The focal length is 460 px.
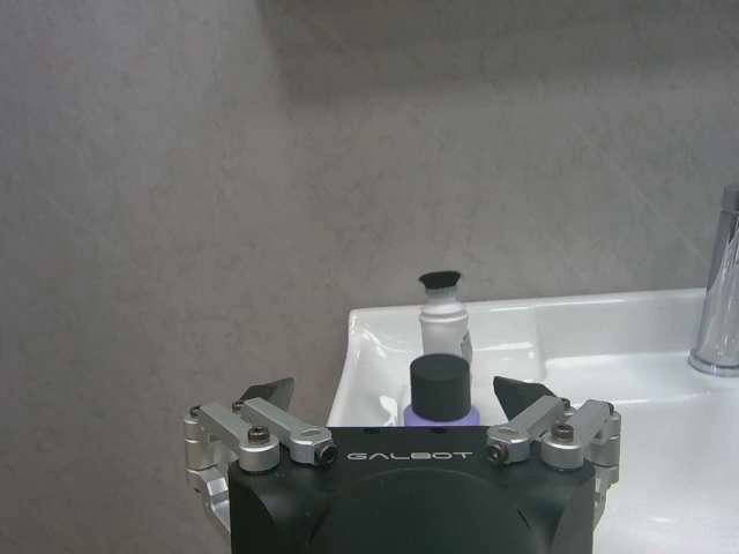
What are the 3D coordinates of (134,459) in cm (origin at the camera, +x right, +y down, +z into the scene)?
(-33.4, 25.0, 63.2)

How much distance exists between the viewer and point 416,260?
0.539 metres

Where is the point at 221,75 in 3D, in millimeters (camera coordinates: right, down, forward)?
(-168, -229, 500)

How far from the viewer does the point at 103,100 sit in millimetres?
514

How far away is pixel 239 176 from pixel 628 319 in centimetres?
47.8

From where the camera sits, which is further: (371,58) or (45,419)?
(45,419)

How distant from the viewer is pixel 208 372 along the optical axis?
591mm

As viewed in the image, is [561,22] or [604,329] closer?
[561,22]

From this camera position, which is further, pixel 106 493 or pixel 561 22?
pixel 106 493

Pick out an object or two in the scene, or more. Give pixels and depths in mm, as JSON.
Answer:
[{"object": "white bottle", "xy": [439, 324], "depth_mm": 355}, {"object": "lilac bottle", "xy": [439, 379], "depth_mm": 247}]

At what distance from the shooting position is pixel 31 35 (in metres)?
0.502

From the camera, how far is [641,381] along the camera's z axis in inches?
18.51

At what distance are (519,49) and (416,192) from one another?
0.600ft

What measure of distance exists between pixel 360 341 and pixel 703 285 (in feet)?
1.335

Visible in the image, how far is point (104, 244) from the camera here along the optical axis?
556 mm

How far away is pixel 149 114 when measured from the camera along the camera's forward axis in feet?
1.691

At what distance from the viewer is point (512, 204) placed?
51.7 cm

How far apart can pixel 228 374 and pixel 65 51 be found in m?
0.419
